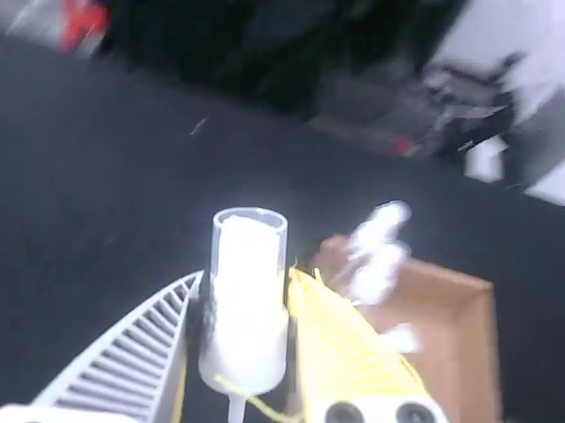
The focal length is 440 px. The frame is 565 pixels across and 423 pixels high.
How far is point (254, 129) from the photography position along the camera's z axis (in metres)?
0.514

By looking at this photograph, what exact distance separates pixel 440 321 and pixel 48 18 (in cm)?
145.1

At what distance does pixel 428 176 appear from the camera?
537 millimetres

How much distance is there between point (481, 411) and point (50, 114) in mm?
512

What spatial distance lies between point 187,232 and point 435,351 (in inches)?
10.36

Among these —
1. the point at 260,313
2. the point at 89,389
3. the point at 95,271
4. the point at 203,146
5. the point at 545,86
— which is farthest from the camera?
the point at 545,86

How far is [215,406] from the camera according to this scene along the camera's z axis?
0.357 meters

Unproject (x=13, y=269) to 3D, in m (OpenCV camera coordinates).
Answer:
(-0.238, 0.051, 0.381)

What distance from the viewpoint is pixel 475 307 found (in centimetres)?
43.6

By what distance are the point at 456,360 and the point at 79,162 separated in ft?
1.386

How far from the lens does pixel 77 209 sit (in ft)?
1.383

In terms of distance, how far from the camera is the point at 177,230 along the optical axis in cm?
42.7

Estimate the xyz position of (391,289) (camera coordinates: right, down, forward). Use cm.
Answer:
(10.8, 7.8, 45.0)

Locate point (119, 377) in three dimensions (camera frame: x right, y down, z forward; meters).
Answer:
(-0.031, 0.032, 0.084)

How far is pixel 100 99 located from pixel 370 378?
0.499 m

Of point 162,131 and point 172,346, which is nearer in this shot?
point 172,346

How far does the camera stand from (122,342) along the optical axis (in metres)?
0.093

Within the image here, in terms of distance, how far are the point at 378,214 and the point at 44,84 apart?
0.410 m

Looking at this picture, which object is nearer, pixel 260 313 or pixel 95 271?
pixel 260 313

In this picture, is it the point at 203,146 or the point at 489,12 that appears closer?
the point at 203,146

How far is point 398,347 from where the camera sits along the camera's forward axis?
426 millimetres

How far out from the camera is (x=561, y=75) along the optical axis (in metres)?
1.519

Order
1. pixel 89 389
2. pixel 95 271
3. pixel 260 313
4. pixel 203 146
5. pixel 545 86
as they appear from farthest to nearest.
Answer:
pixel 545 86 > pixel 203 146 > pixel 95 271 > pixel 260 313 > pixel 89 389
